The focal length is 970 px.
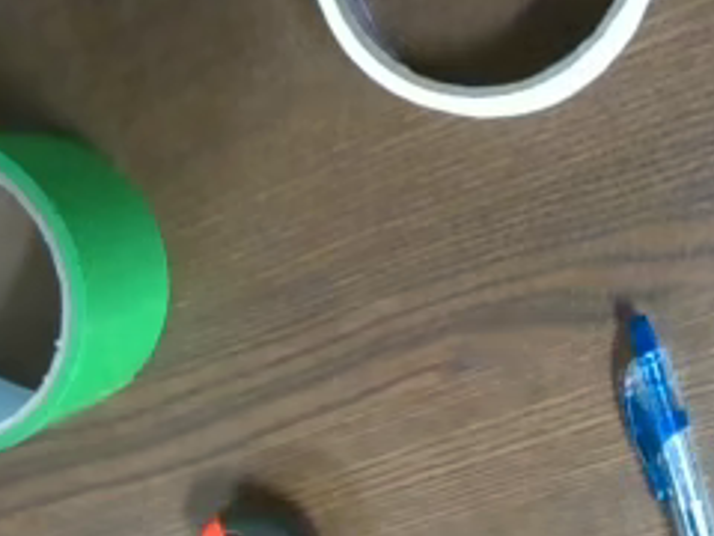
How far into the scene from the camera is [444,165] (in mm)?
274

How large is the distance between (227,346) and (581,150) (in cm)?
12.1

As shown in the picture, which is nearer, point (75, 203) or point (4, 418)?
point (75, 203)

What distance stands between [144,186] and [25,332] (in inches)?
2.50

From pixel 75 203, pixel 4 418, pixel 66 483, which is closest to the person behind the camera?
pixel 75 203

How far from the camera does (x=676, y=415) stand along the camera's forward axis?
25.9 cm

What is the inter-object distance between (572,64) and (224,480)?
16.5 cm

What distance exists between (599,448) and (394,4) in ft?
0.456

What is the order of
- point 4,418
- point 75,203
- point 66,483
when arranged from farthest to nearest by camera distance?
1. point 66,483
2. point 4,418
3. point 75,203

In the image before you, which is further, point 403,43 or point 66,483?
point 66,483

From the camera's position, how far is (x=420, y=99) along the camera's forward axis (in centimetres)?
25.0

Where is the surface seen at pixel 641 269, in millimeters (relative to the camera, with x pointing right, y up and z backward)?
(79, 0, -264)

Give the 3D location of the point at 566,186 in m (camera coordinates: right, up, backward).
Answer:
(0.059, 0.023, -0.266)

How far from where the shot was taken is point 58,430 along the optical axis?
0.318m

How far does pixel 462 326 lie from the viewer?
279 millimetres

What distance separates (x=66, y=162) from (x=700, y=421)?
19.2 centimetres

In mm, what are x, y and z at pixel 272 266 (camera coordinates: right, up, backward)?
(-25, 0, -292)

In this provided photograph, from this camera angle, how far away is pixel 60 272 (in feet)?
0.833

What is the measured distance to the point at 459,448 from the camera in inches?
11.16

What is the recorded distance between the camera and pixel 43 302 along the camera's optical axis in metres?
0.313

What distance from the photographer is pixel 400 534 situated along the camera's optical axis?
29.2 centimetres

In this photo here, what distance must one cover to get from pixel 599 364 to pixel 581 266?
0.093 feet

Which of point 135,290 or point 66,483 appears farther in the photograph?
point 66,483
